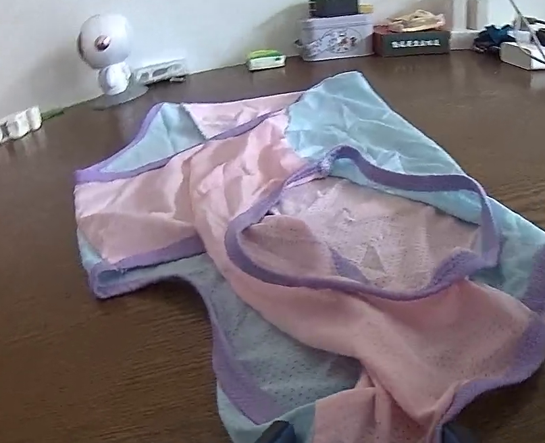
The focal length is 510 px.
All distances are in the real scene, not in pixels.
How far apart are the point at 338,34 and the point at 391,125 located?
13.98 inches

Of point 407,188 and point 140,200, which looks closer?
point 407,188

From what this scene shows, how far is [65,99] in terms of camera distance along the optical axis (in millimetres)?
769

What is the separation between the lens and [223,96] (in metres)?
0.619

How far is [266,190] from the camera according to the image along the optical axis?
1.122ft

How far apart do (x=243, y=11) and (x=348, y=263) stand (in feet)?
1.992

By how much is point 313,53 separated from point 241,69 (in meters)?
0.108

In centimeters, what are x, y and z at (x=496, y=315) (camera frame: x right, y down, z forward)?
(9.7, 3.9, 20.3)

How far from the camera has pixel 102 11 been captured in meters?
0.715

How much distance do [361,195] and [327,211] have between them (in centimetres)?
2.9

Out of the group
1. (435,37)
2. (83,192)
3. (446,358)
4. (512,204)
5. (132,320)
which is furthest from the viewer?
(435,37)

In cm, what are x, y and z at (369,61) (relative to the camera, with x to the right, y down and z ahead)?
(12.9, -23.2, 69.1)

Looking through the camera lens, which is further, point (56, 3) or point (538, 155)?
point (56, 3)

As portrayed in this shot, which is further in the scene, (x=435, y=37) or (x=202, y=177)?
(x=435, y=37)

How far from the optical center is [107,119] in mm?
630

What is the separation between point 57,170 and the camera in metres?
0.499

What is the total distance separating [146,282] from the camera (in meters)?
0.290

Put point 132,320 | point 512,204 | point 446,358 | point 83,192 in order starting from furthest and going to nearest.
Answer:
point 83,192, point 512,204, point 132,320, point 446,358

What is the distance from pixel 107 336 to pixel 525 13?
2.824 feet

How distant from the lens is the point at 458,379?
18.1 cm

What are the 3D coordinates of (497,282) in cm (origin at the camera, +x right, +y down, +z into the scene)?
(11.3, 2.9, 23.7)

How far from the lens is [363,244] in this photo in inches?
11.09

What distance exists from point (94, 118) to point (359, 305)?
536mm
